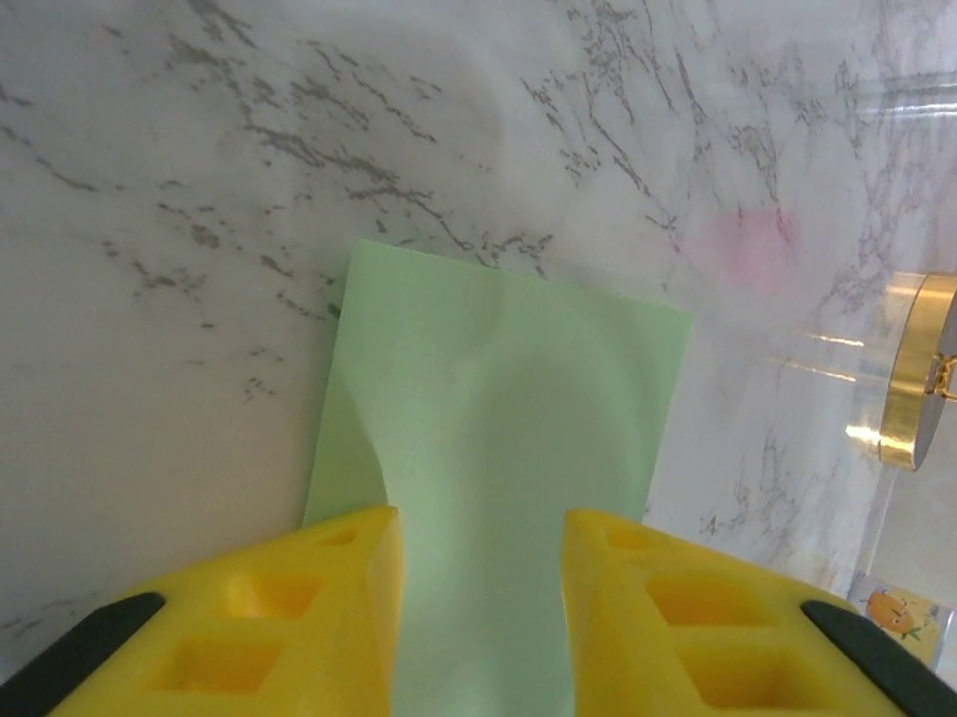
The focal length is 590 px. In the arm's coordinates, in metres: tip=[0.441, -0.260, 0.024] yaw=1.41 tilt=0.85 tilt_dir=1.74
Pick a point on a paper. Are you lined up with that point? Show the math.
Paper: at (501, 432)
Where the gripper would land if lowered straight down: (441, 515)
Gap right in the image ≈ 0.014 m
Gap up in the image ≈ 0.011 m
Image right, in the arm's axes = (cos(yaw), sin(yaw)) = (cos(1.41), sin(1.41)) = (0.160, 0.987)
Image up, in the arm's axes = (-sin(yaw), cos(yaw)) = (-0.987, 0.160)
Move = gap right · image right + gap up · image up = 0.014 · (0.160, 0.987) + 0.011 · (-0.987, 0.160) = (-0.009, 0.016) m
Goal = tip + move = (0.441, -0.260) + (-0.009, 0.016) = (0.432, -0.244) m
Distance to move = √((-0.009)² + 0.016²) = 0.018 m
Lined up (within 0.02 m)? 0.018 < 0.02, so yes
